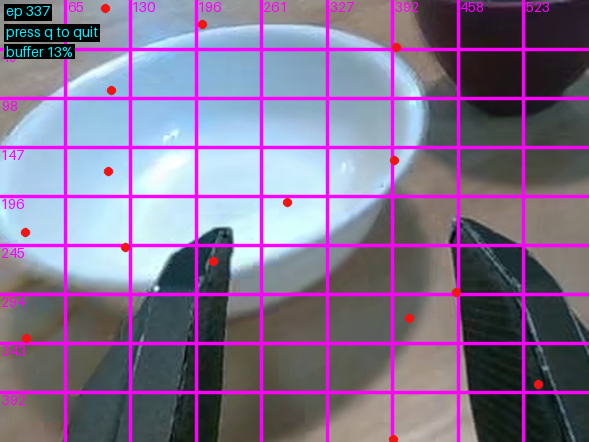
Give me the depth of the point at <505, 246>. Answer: Approx. 96 mm.
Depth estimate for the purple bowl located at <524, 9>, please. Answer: Approx. 241 mm.
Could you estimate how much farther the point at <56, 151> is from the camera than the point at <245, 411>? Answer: Approx. 60 mm.
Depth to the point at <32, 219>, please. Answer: Approx. 235 mm.
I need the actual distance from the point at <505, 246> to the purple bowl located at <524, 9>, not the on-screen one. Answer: Approx. 176 mm.
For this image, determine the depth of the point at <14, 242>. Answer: Approx. 217 mm.
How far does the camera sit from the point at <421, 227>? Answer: Approx. 244 mm.
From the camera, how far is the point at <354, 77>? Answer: Approx. 266 mm.
